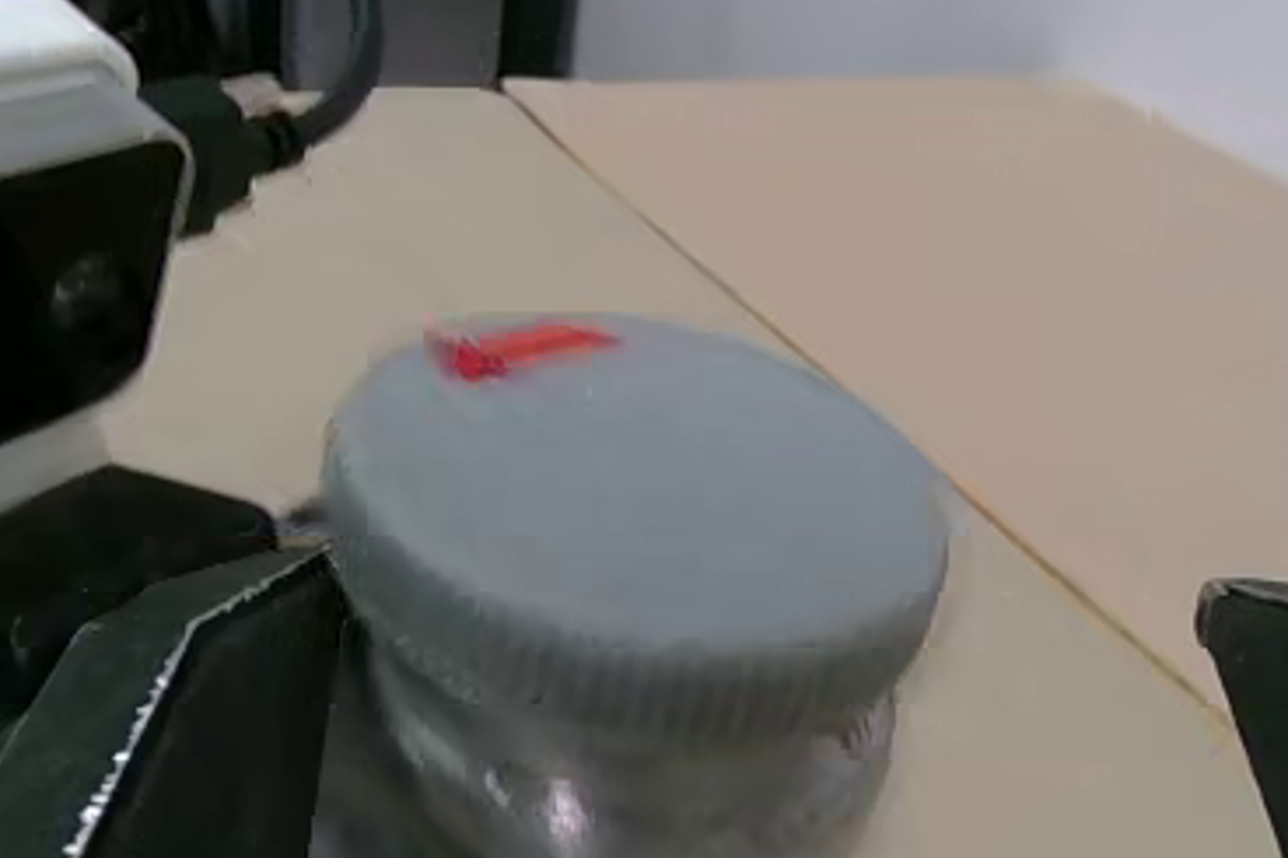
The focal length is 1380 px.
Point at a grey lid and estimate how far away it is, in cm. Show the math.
Position in the image: (652, 534)
Endpoints: (328, 456), (935, 599)
Apparent size = √((935 - 328)² + (599 - 456)²) = 624 px
Physical size ≈ 4.3 cm
Distance from the camera = focal length · physical size / apparent size = 1380 · 4.3 / 624 = 9.5 cm
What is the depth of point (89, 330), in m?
0.15
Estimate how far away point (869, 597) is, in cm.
9.1
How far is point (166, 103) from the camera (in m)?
0.17
